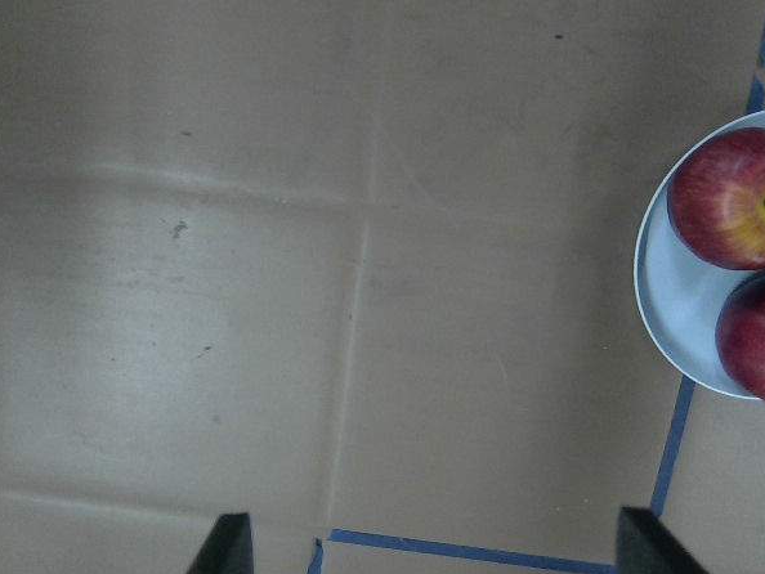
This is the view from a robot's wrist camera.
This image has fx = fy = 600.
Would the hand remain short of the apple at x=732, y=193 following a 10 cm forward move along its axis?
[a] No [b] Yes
b
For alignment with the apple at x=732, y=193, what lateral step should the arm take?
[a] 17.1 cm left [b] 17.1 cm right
b
